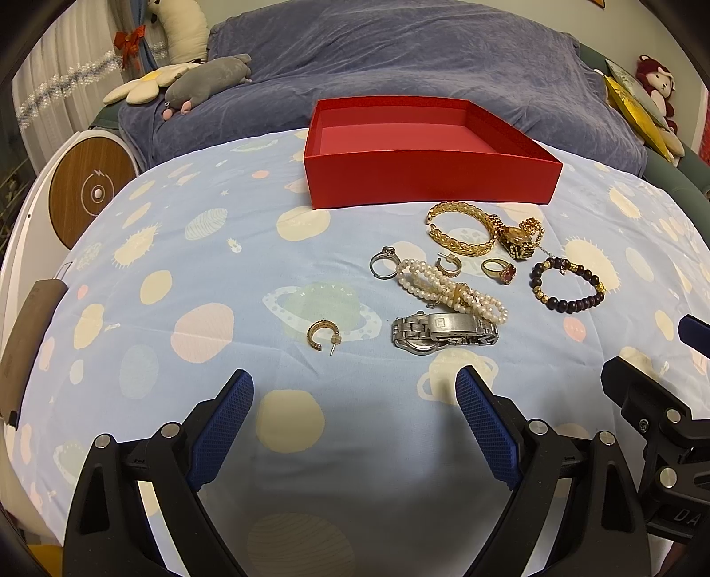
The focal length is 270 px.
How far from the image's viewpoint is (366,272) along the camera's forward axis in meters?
0.18

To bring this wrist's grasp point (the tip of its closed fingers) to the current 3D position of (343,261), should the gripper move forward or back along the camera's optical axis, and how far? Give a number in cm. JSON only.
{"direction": "forward", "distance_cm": 5.4}

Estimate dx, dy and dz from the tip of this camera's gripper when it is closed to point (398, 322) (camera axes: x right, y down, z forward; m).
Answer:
(0.023, -0.022, 0.016)

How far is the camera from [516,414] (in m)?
0.07

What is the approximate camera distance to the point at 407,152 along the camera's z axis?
0.608 ft

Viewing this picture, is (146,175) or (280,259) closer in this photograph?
(280,259)

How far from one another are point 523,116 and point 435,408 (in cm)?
97.0

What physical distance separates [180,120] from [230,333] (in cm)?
107.9

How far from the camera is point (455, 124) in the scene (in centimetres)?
36.1

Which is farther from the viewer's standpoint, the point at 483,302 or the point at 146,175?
the point at 146,175

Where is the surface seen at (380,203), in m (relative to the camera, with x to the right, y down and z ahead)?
(0.020, -0.081, 0.223)

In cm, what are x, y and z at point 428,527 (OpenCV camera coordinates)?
(3.1, 9.9, 8.6)

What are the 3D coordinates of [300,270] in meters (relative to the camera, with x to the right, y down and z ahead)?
(-0.038, -0.019, 0.182)

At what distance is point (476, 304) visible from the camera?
138 mm

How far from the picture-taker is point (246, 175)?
0.28 meters

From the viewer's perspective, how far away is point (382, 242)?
194 mm

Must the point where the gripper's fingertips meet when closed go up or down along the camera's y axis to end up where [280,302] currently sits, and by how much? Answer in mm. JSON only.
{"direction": "up", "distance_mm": 32}

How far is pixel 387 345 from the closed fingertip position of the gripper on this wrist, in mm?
24

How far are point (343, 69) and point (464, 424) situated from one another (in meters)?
1.24

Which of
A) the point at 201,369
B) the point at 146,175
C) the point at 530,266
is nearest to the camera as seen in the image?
the point at 201,369

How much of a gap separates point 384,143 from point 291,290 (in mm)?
250

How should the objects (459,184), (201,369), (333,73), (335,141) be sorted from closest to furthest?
1. (201,369)
2. (459,184)
3. (335,141)
4. (333,73)

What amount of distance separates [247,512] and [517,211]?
296 mm

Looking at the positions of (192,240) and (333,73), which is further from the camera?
(333,73)

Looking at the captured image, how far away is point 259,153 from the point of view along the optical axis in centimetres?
32.4

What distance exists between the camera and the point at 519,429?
2.72 inches

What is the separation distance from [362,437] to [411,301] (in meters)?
0.08
